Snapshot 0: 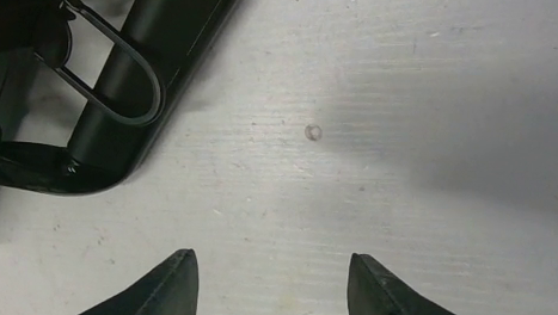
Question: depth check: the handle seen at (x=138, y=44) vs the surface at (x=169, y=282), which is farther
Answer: the handle seen at (x=138, y=44)

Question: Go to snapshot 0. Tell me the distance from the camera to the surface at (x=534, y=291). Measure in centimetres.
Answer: 17.5 centimetres

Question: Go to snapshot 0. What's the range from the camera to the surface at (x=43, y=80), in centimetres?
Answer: 22.3 centimetres

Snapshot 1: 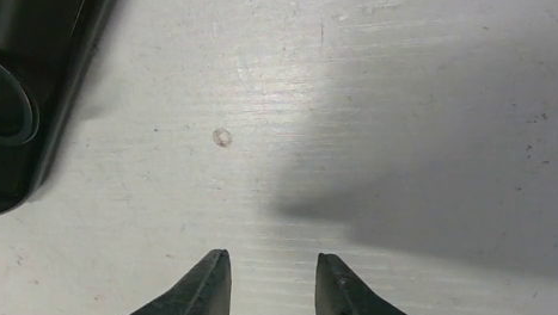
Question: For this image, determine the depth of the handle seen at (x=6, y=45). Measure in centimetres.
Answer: 14.0 centimetres

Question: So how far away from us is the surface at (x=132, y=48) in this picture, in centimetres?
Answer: 15.5 centimetres

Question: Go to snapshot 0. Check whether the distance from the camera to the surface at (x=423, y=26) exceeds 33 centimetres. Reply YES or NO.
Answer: NO

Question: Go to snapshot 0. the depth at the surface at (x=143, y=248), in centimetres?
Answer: 24.0 centimetres

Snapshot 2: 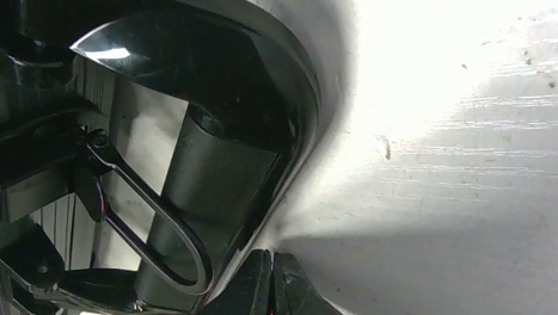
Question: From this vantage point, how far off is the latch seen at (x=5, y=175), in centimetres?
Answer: 12.4 centimetres

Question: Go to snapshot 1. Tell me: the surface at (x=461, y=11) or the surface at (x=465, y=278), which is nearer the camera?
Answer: the surface at (x=461, y=11)

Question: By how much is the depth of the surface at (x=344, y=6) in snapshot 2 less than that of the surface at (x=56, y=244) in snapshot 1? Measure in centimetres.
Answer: 10.7 centimetres

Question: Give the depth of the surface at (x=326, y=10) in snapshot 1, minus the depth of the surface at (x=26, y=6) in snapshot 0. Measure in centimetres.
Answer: -3.0 centimetres

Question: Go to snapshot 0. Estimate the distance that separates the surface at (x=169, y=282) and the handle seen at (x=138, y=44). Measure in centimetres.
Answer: 8.8 centimetres

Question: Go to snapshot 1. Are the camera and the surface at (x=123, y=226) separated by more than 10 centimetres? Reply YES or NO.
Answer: YES

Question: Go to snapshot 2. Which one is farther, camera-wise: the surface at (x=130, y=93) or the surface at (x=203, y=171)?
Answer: the surface at (x=130, y=93)

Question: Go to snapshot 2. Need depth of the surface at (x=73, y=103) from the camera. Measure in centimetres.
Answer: 13.9 centimetres

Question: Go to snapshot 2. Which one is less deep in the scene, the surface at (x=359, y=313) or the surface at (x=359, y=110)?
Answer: the surface at (x=359, y=110)

